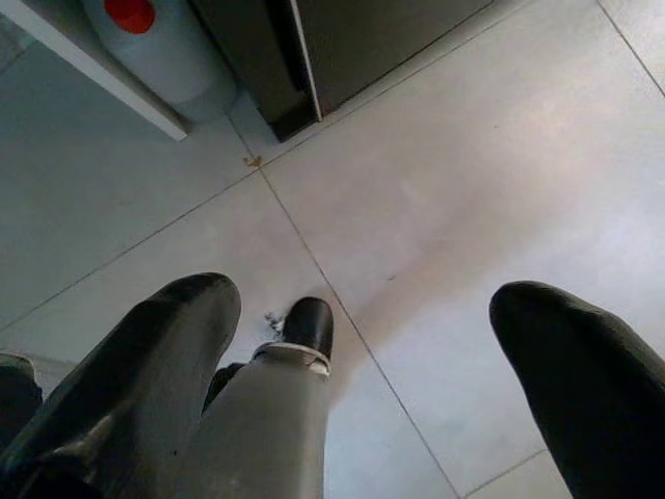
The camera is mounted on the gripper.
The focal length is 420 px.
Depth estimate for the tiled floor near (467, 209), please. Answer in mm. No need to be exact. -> About 611 mm from the camera.
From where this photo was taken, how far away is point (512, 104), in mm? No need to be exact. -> About 615 mm.
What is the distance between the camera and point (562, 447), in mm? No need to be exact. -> Somewhere near 78 mm.
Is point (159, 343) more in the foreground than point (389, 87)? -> Yes
